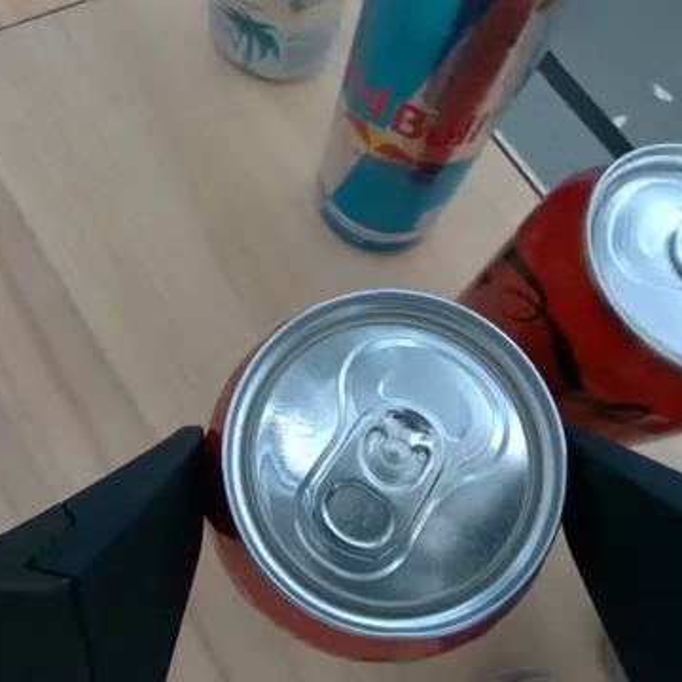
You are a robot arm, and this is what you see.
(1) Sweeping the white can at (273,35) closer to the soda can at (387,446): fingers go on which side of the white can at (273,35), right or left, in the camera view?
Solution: left
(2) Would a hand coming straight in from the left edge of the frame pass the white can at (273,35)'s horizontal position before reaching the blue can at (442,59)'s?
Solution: yes
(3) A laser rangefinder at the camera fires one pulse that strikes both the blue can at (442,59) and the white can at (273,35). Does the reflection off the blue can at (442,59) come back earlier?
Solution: yes
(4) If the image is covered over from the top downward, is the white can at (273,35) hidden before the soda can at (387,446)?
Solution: yes
